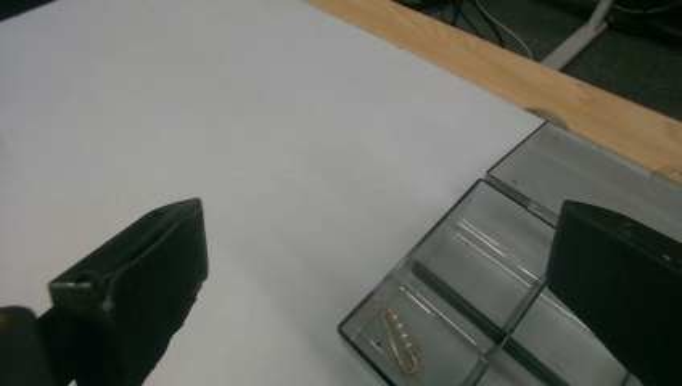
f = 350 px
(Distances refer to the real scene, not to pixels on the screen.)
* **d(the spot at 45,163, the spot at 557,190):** 41.2 centimetres.
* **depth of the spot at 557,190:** 25.8 centimetres.
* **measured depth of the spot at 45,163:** 29.3 centimetres.
